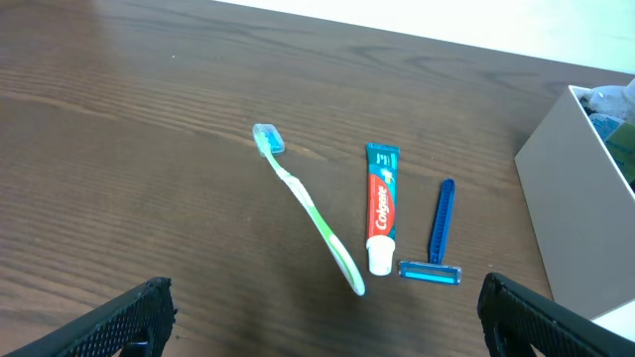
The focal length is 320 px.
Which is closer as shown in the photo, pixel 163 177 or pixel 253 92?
pixel 163 177

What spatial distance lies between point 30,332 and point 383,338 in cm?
21.9

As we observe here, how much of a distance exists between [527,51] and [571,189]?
0.41 meters

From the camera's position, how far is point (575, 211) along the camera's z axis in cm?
23.7

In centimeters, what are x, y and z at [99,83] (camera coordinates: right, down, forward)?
(-25.6, -11.1, 37.1)

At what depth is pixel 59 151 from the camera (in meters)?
0.29

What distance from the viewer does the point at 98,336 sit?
6.6 cm

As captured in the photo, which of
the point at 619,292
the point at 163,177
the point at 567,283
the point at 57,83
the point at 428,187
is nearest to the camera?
the point at 619,292

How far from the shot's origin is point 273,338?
0.675 feet

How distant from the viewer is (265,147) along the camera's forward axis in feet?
1.02

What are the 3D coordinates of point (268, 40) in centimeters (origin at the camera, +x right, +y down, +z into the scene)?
(-7.8, -21.1, 48.6)

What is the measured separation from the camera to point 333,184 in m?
0.30

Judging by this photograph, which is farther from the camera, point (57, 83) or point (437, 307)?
point (57, 83)

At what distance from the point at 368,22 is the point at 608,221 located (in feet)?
1.54

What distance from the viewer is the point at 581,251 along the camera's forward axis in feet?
0.73

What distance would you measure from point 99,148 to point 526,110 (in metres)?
0.50

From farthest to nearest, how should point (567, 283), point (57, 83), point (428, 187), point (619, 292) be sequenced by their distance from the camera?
1. point (57, 83)
2. point (428, 187)
3. point (567, 283)
4. point (619, 292)

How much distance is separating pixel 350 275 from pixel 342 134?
168mm

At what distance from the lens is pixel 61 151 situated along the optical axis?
0.29 m

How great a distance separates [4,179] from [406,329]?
343 millimetres

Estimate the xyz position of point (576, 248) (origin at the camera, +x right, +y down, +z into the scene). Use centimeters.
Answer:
(18.5, 5.0, 22.9)

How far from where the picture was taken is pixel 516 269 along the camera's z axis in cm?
25.8

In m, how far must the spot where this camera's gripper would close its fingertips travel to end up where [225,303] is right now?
0.15

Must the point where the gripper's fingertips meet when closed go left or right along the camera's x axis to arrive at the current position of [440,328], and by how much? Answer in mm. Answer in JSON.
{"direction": "right", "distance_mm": 84}

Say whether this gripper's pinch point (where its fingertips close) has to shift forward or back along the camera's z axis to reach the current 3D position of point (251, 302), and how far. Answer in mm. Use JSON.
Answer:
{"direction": "forward", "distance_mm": 125}

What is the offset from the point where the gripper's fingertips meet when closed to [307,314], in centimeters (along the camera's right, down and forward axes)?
(-0.8, 5.8, 12.3)

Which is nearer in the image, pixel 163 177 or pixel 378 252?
pixel 378 252
